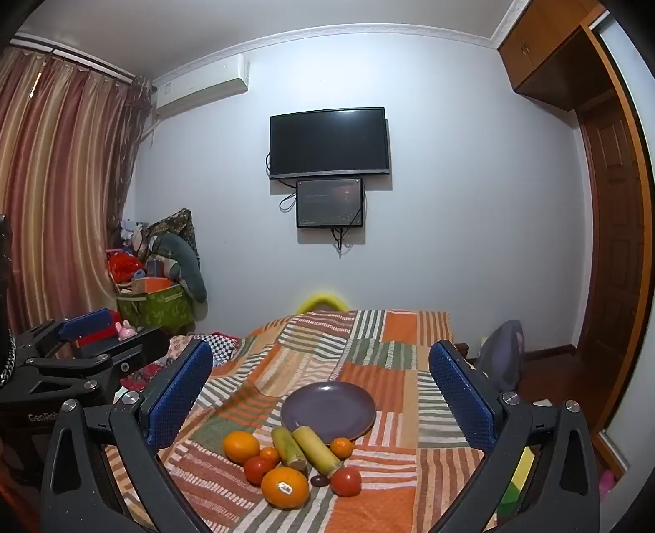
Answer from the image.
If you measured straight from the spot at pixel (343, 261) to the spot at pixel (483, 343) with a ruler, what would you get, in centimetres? Around 109.8 cm, point to point.
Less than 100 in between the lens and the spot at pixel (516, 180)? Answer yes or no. yes
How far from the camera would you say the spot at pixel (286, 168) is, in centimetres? 147.1 cm from the camera.
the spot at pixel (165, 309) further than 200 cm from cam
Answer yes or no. no
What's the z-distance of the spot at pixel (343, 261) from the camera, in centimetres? 157.1 cm from the camera.
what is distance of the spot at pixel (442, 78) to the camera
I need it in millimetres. Around 1294 mm.
